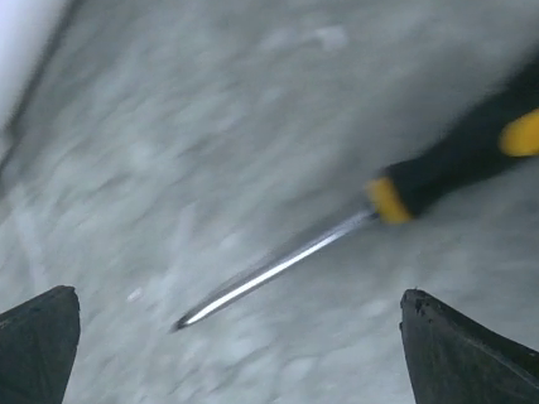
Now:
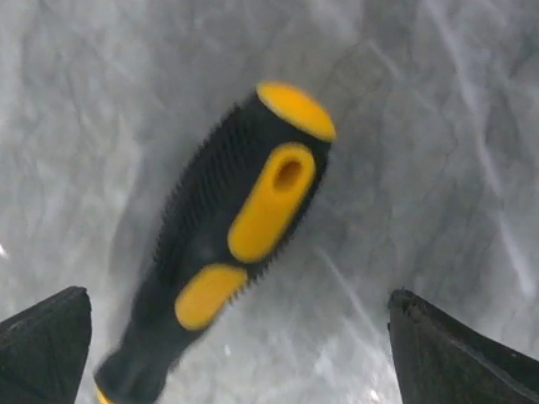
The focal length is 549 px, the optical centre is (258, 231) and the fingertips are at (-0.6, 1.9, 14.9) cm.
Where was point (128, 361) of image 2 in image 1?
[421, 169]
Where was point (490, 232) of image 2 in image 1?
out of view
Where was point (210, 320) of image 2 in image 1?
out of view
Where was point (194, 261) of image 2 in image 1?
out of view
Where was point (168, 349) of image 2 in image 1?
[471, 171]
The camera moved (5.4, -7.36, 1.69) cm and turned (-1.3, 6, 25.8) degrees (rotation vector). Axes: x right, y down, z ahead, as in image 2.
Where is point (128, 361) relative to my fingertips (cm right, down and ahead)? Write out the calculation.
In image 1: (421, 169)
Lens distortion: small
With the camera's turn undone = (421, 169) rotated by (1.3, -6, -25.8) degrees = (318, 107)
Disparity in y = 107 − 361 = -254 px
Pixels from centre = 107 − 231 = -124 px
Depth = (focal length × move down − pixels from centre × move ahead) ÷ disparity = (549 × (-7.36) − (-124) × 1.69) ÷ (-254) = (-4040.64 − (-209.56)) ÷ (-254) = -3831.08 ÷ (-254) = 15.1 cm
Right of the camera = (x − centre x) × depth ÷ focal length = (128 − 258) × 15.1 ÷ 549 = -3.6 cm
Down from the camera = (y − centre y) × depth ÷ focal length = (361 − 231) × 15.1 ÷ 549 = 3.6 cm
From the fingertips = (right, down, depth) − fingertips = (-3.6, 3.6, 15.1) − (-0.6, 1.9, 14.9) = (-3.0, 1.7, 0.2) cm
If I closed now, would that point be between the fingertips? maybe
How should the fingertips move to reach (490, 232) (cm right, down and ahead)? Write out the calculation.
In image 1: out of view, so can't triangulate
Estimated depth ≈ 14.3 cm
Right of the camera = (x − centre x) × depth ÷ focal length = (490 − 258) × 14.3 ÷ 549 = 6.0 cm
Down from the camera = (y − centre y) × depth ÷ focal length = (232 − 231) × 14.3 ÷ 549 = 0.0 cm
From the fingertips = (right, down, depth) − fingertips = (6.0, 0.0, 14.3) − (-0.6, 1.9, 14.9) = (6.6, -1.9, -0.6) cm
If I closed now, would that point be between the fingertips? no
